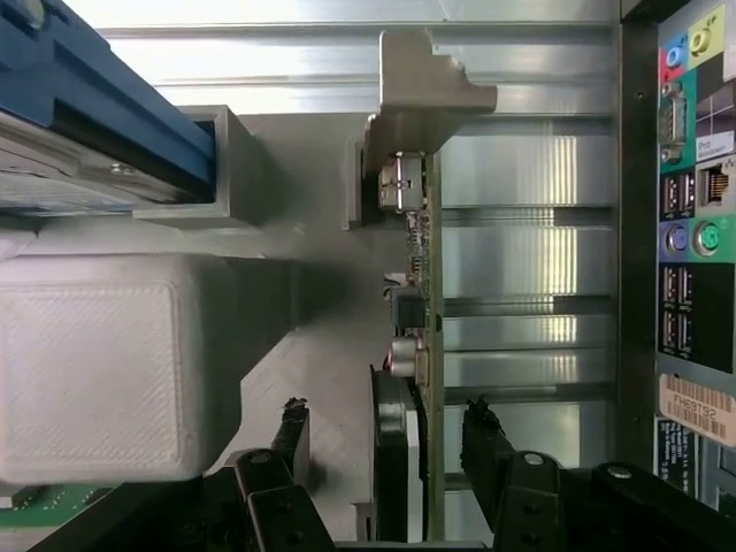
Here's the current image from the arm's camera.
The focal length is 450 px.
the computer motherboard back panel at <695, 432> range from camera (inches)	7.4
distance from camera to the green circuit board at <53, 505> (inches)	6.9
